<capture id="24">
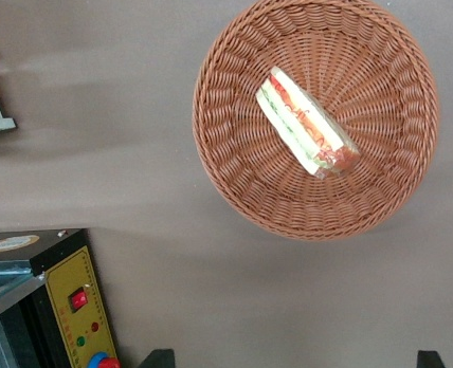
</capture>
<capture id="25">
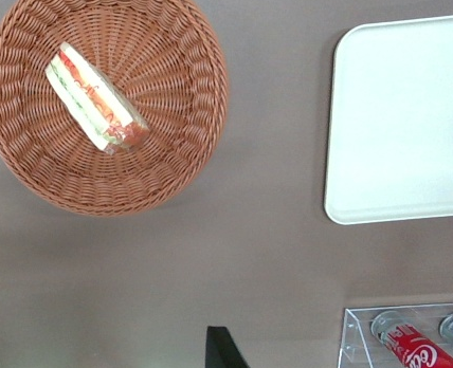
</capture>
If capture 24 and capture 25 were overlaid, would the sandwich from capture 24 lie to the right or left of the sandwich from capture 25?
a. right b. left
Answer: a
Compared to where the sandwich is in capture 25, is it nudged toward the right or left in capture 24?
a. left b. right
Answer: b
